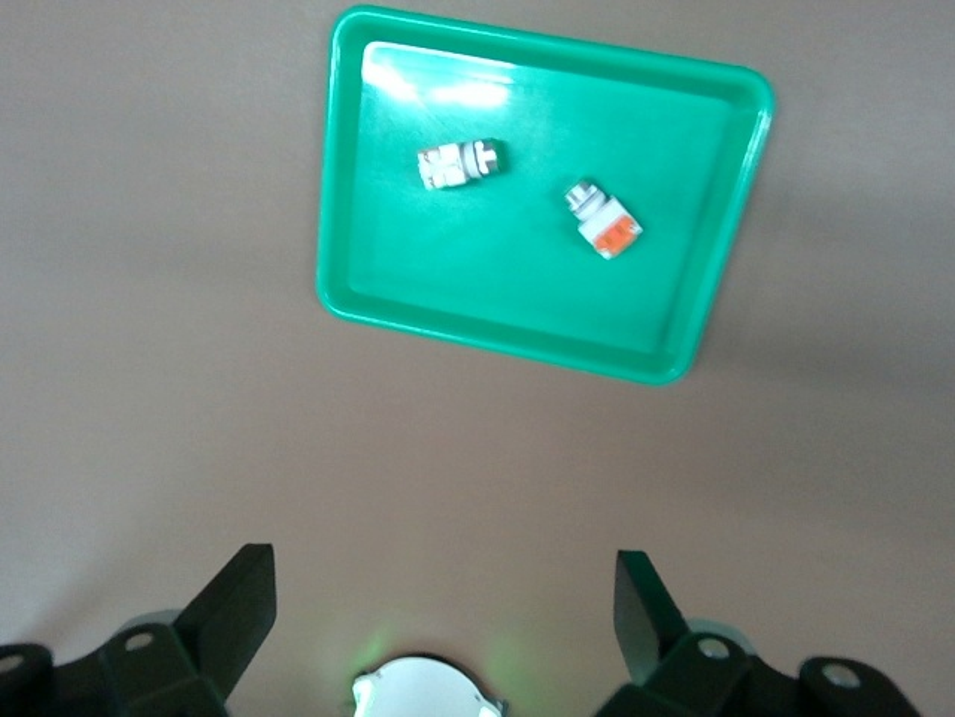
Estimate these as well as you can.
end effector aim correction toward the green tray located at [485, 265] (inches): right 1, up 5
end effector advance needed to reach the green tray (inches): 14
